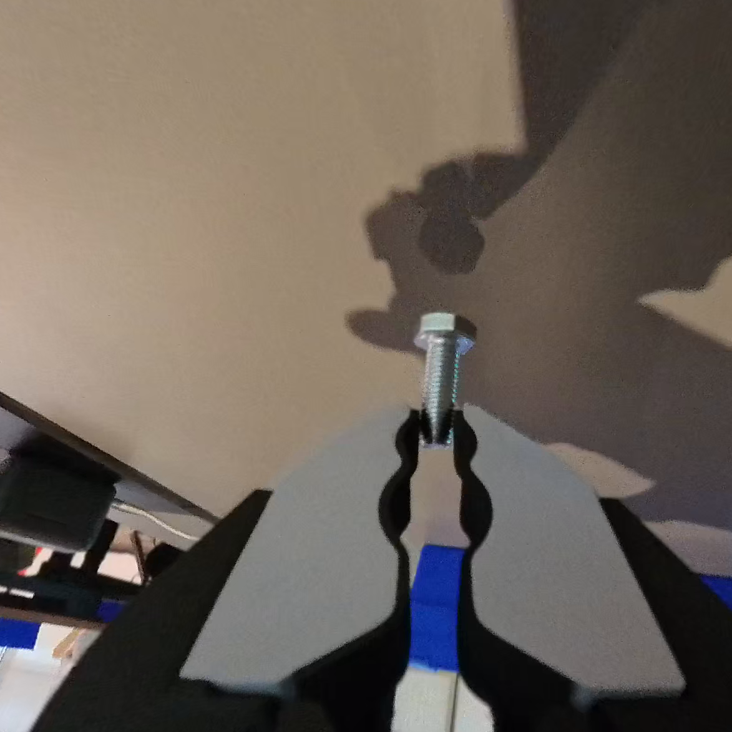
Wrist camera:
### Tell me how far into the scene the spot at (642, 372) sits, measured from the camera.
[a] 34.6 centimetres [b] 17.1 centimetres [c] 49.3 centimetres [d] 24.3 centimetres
[b]

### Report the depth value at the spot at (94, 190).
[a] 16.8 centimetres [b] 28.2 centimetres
[a]

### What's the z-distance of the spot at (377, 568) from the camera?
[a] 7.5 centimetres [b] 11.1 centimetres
[a]

